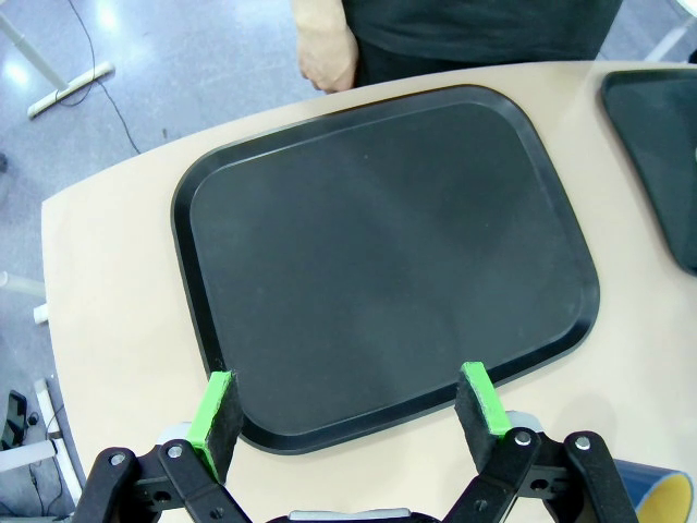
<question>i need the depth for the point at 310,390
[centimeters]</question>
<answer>Close to 29.7 centimeters.</answer>
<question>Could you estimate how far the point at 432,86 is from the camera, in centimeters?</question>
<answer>It's 35.6 centimeters away.</answer>
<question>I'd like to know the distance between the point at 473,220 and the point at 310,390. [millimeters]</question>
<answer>Close to 195 millimeters.</answer>
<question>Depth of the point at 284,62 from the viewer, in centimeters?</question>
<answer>It's about 132.9 centimeters away.</answer>
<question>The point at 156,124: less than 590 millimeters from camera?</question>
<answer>no</answer>
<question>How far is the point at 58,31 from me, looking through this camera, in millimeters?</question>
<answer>About 1387 millimeters from the camera.</answer>
